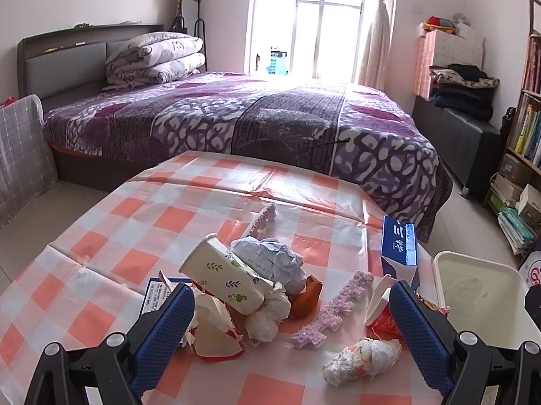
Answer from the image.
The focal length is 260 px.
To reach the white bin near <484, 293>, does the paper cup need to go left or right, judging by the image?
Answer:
right
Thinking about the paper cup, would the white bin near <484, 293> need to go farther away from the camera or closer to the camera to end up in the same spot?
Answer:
closer
